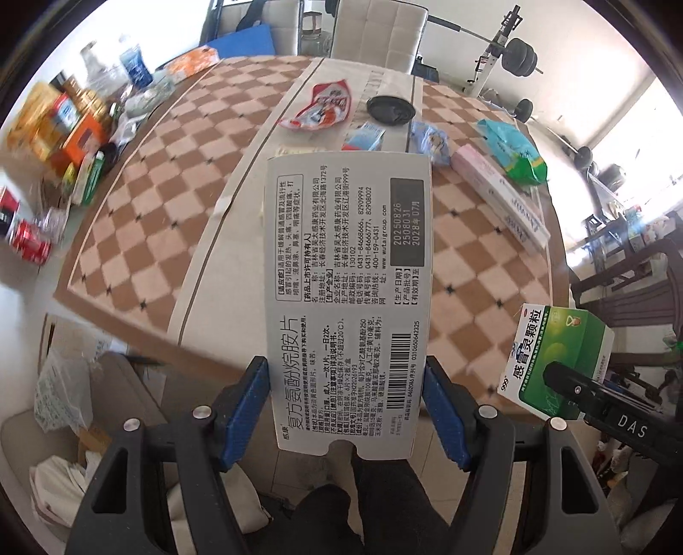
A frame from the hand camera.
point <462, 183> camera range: 37.5 cm
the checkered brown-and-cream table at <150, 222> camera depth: 30.5 cm
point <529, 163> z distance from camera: 34.4 cm
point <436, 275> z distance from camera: 32.3 cm
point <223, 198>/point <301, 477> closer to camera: point <223, 198>
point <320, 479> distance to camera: 83.6 cm
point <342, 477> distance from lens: 79.0 cm
